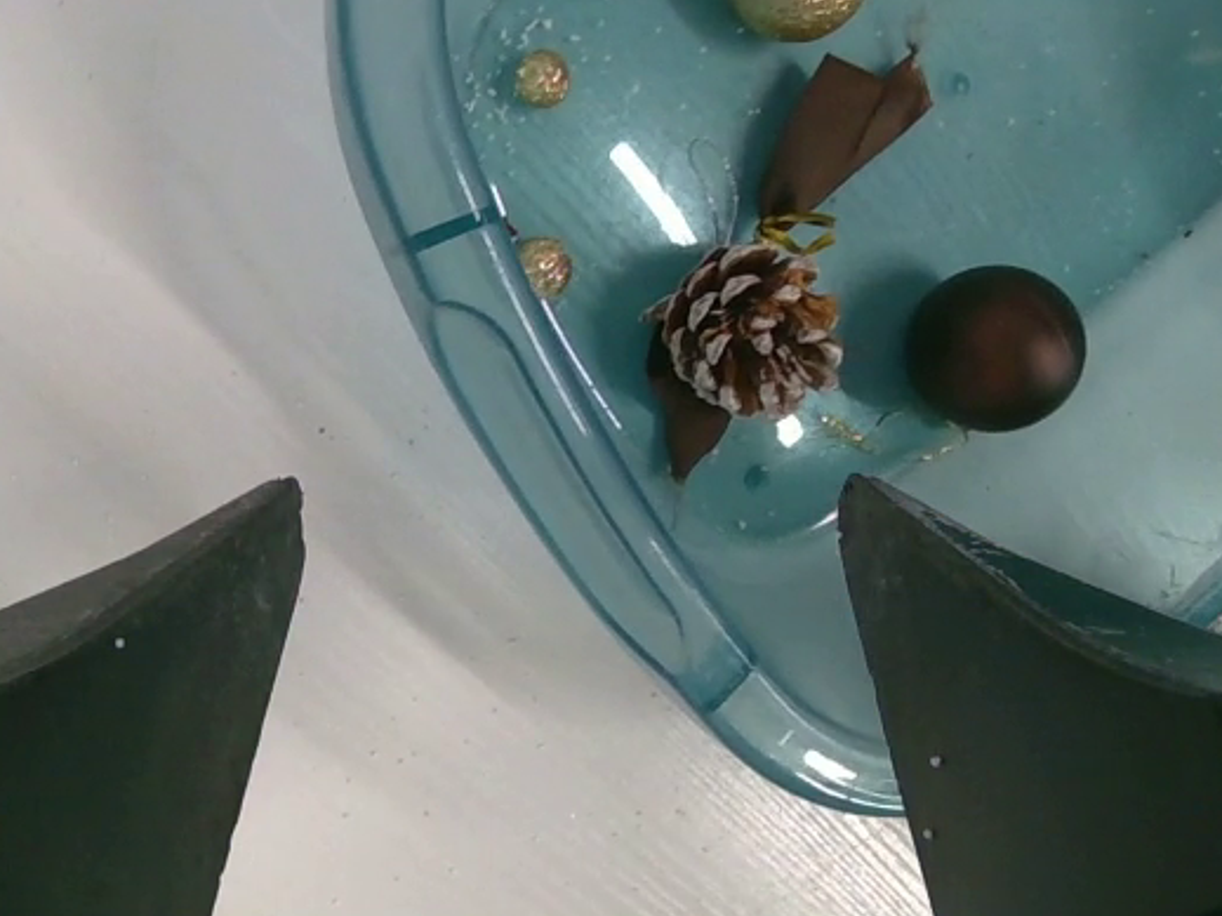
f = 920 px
If this photo were mirrored left-to-right, would the frosted pine cone appear on the left or right of the dark brown ball?
right
Sorting the image centre and the dark brown ball by x descending, which comes first, the object or the centre?
the object
